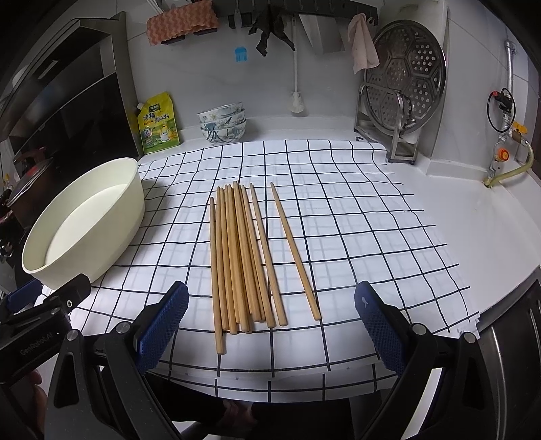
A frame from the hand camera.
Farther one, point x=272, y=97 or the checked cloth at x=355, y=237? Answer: Point x=272, y=97.
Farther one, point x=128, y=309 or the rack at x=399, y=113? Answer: The rack at x=399, y=113.
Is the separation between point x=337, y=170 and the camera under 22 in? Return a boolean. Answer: True
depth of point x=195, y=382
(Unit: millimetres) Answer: About 143 mm.
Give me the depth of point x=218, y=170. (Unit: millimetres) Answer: About 397 mm.
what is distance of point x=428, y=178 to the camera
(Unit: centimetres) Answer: About 36.5 cm.
